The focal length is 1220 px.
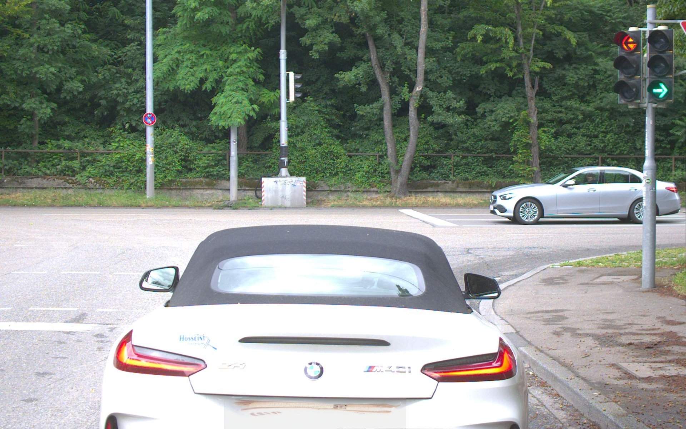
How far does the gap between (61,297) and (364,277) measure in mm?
9693

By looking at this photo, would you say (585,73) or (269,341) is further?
(585,73)

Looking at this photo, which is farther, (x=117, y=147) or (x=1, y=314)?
(x=117, y=147)

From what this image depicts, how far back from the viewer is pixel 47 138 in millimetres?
41383

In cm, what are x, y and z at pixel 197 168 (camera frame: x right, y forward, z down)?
(-486, 4145, -141)

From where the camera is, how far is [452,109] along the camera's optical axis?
40.4m

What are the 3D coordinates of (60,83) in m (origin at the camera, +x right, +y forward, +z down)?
(-9.28, 40.54, -4.16)

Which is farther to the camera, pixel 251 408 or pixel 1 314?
pixel 1 314

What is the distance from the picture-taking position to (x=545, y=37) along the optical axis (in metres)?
40.0

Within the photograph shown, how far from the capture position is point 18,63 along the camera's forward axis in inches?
1792

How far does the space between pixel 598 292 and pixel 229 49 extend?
27.4 metres

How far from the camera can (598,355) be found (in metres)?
10.5

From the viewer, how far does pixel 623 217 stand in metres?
30.3

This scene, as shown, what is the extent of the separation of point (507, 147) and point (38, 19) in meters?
16.2

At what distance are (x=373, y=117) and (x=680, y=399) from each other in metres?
36.1

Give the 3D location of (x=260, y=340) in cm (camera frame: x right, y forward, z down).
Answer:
(-32, 489, 52)

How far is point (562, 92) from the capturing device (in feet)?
137

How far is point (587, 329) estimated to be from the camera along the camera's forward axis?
1221 centimetres

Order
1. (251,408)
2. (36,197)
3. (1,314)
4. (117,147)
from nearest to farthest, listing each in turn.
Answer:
(251,408) < (1,314) < (36,197) < (117,147)

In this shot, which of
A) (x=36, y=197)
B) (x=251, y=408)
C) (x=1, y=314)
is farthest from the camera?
(x=36, y=197)

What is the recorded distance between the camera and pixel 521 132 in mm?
41189

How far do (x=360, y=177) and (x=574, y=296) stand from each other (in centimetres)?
2601

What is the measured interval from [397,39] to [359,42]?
7.07 ft
